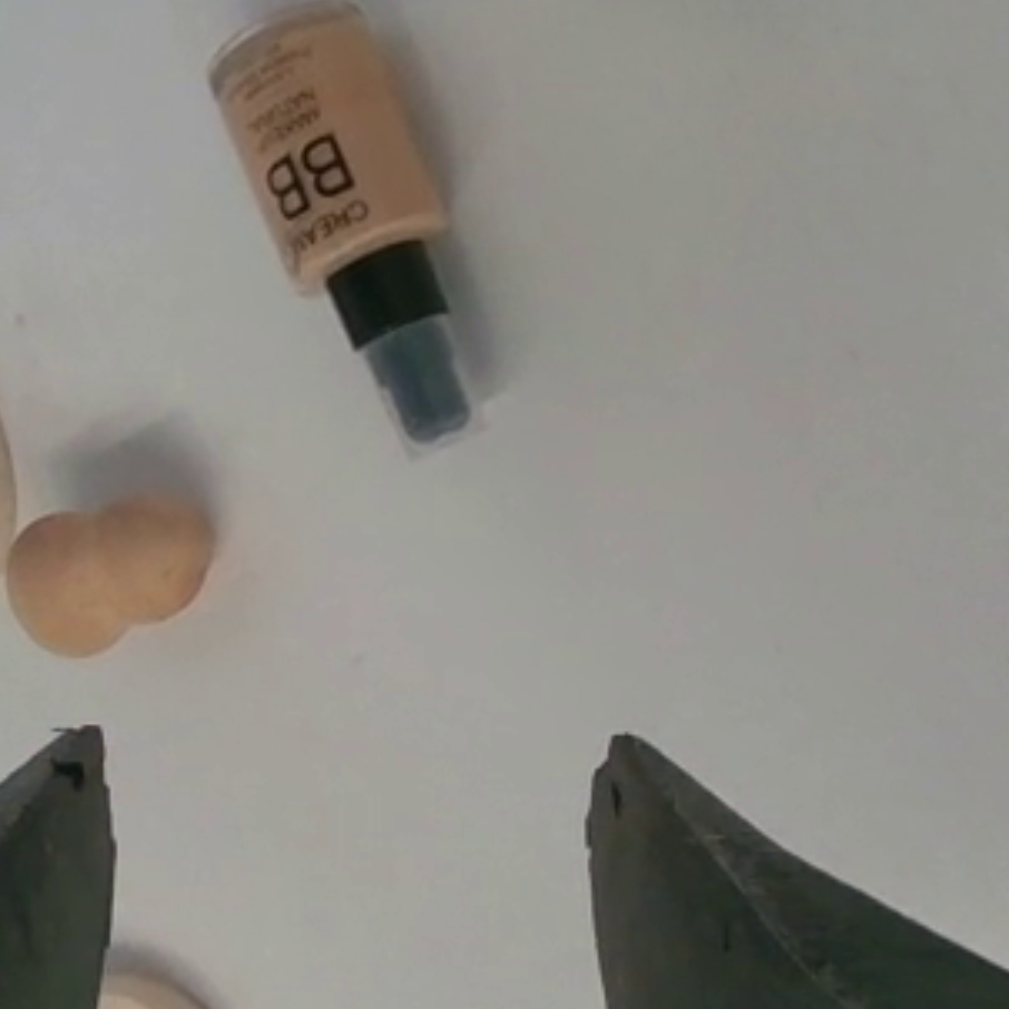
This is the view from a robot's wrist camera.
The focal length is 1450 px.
Operator: Determine whether the tan bottle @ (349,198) must move left or right to become horizontally centred in the image.
Robot: right
Operator: Is a gripper opening of 25 mm wide enough to fit around the tan bottle?
Robot: nope
